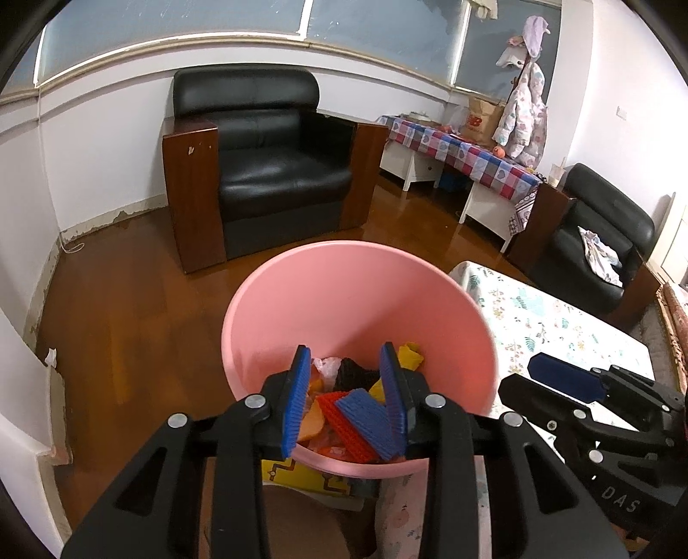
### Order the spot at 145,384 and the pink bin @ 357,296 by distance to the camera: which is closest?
That would be the pink bin @ 357,296.

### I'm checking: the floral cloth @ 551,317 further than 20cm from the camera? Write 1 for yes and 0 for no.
1

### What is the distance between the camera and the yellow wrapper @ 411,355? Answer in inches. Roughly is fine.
Maybe 11in.

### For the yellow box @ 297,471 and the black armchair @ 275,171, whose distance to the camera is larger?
The black armchair is farther.

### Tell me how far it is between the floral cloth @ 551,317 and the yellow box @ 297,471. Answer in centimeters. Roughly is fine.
42cm or so.

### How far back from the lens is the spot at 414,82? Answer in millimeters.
Around 1638mm.

